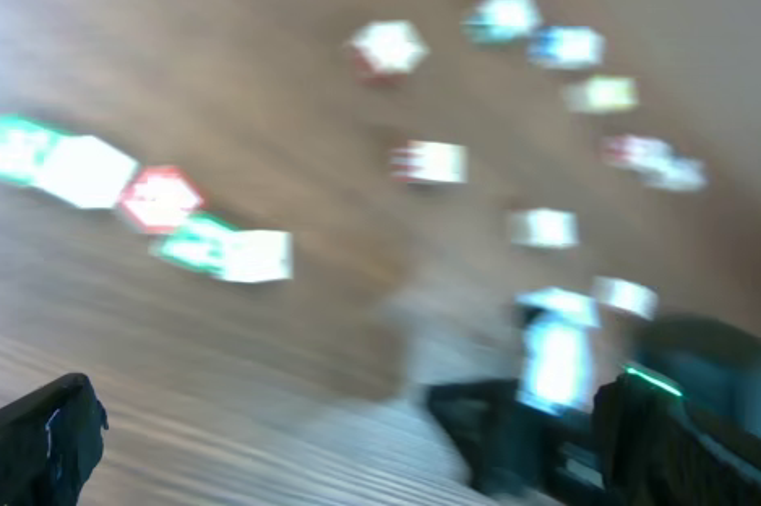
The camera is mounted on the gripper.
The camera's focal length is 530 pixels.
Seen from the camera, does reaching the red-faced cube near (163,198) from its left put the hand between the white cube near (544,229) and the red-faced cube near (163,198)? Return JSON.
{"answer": "no"}
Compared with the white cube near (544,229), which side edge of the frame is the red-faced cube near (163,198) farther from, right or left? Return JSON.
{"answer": "right"}
